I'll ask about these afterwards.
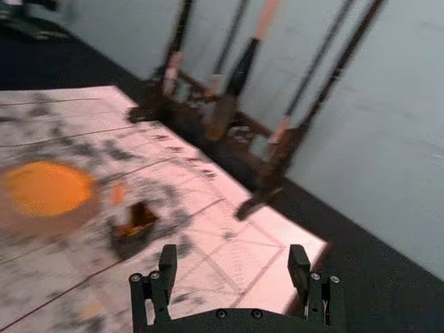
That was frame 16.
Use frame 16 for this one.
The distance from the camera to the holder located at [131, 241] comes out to 9.3 in.
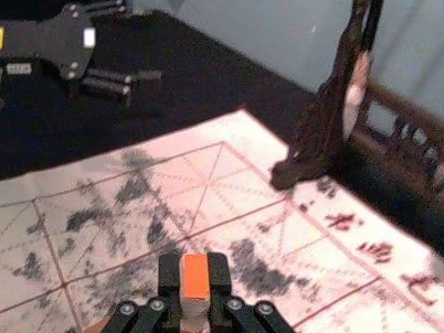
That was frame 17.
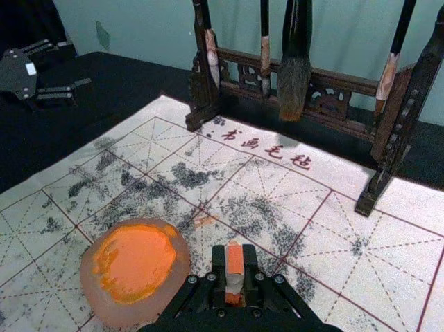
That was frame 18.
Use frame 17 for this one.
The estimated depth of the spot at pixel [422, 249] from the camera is 13.8 in.
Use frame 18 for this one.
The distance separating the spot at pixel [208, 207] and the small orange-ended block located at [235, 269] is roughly 5.8 in.
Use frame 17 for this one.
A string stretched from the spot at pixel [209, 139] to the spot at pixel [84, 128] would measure 5.4 in.
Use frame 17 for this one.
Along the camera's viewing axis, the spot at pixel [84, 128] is 18.2 in out.
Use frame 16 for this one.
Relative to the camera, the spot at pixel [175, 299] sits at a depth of 9.4 in.
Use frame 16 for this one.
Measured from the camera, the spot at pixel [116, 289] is 9.0 in away.
